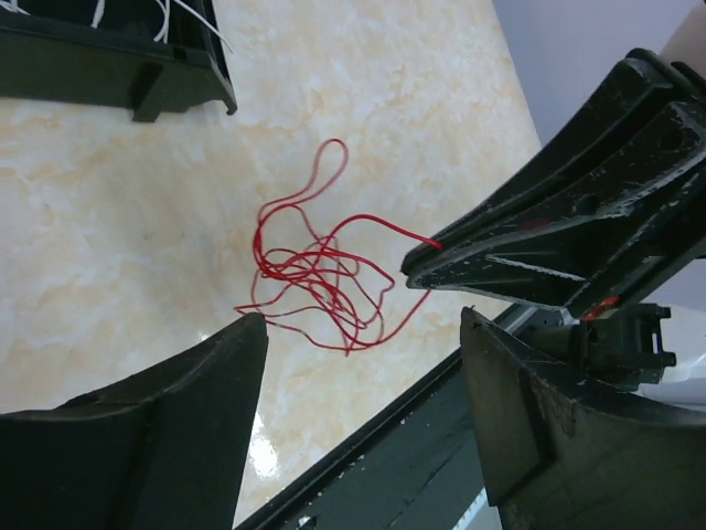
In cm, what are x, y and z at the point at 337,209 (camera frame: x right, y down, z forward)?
(-1.9, -5.0, 38.3)

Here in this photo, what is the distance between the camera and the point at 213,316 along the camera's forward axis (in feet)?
0.96

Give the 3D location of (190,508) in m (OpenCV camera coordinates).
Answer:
(-0.034, 0.048, 0.085)

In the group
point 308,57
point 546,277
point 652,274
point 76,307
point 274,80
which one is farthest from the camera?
point 308,57

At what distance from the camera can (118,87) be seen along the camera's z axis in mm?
251

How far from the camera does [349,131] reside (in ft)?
1.34

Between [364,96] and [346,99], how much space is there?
0.087ft

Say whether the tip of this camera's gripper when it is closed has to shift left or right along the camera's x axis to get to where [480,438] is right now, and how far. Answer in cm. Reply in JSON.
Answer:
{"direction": "right", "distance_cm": 3.3}

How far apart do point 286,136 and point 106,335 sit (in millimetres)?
205

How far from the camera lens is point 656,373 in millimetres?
400

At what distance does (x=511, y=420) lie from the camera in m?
0.10

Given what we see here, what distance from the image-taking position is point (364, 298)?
15.16 inches

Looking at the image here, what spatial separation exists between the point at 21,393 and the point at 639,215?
0.30 m

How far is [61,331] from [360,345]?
0.713 feet

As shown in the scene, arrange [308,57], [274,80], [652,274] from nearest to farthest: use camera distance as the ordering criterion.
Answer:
[652,274], [274,80], [308,57]

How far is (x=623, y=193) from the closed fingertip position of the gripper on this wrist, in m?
0.10

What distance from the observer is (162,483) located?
7.3 centimetres

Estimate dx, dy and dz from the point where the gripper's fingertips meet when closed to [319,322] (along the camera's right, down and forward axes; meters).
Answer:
(-0.033, 0.027, 0.200)

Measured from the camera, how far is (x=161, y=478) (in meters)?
0.07

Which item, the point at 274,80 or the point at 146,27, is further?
the point at 274,80

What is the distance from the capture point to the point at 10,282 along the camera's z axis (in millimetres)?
227

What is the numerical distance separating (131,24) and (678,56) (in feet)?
1.01

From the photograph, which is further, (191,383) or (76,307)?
(76,307)

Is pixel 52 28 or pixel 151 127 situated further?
pixel 151 127

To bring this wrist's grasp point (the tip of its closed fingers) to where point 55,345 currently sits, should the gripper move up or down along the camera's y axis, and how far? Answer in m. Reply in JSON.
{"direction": "down", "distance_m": 0.024}

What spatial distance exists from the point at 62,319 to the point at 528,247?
0.815 feet

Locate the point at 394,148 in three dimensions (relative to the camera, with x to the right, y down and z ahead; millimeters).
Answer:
(37, -122, 448)
